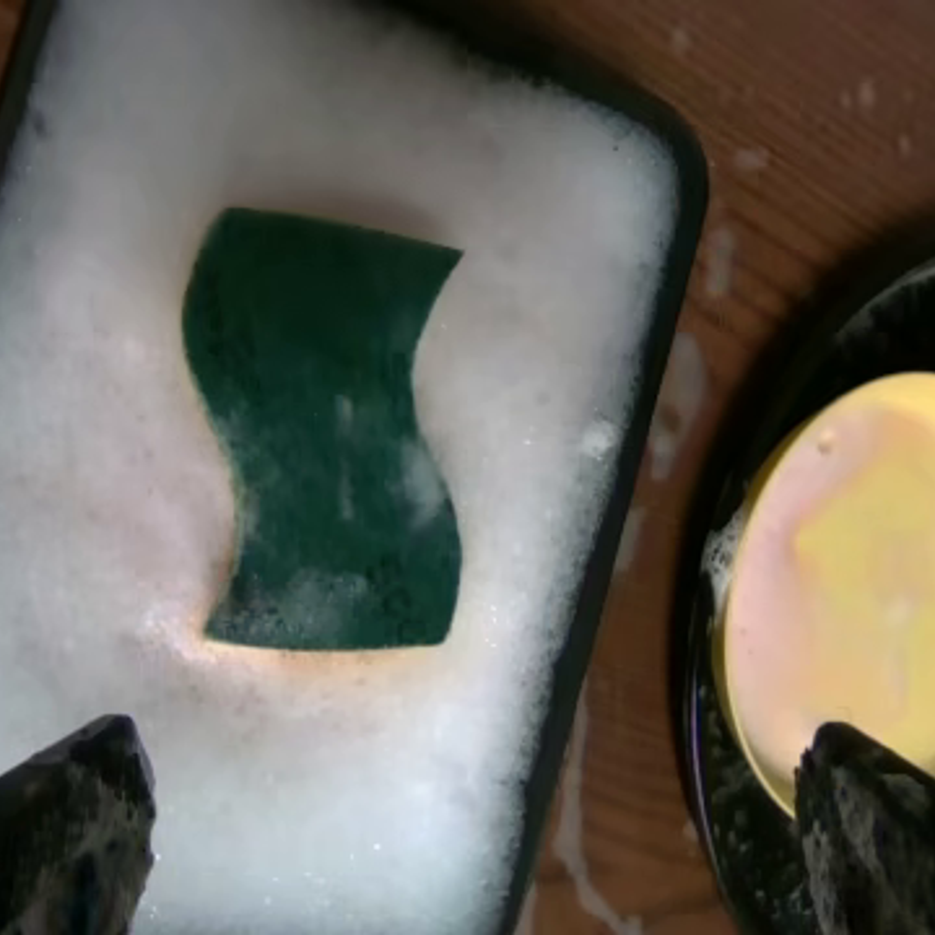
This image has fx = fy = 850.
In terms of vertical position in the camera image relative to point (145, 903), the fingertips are further up.
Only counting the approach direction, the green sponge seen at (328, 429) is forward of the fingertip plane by 13.5 cm.
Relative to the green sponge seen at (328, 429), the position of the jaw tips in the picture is lower.
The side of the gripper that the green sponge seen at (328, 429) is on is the left.
